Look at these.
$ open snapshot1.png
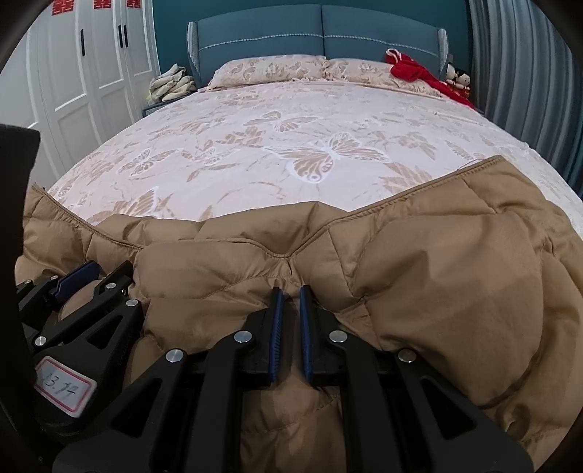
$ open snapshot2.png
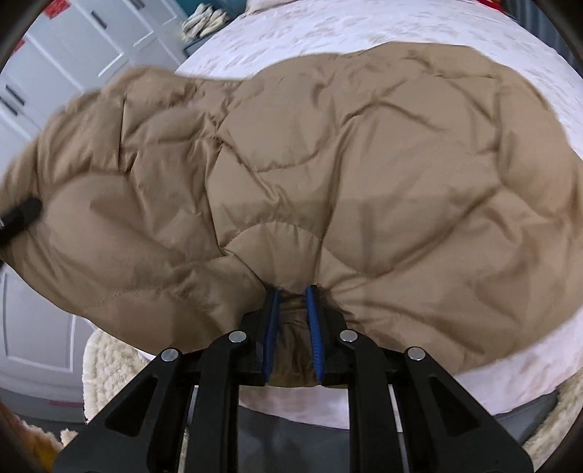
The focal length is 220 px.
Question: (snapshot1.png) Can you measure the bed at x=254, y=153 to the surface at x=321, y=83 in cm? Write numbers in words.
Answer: eighty-six centimetres

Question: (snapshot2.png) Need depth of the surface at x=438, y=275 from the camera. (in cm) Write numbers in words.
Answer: nine centimetres

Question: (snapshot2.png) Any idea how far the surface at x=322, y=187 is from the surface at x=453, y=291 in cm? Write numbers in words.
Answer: nine centimetres

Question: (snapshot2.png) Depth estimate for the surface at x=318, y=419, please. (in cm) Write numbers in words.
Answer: twelve centimetres

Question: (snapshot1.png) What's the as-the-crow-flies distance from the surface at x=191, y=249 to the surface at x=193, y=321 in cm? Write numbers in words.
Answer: five centimetres

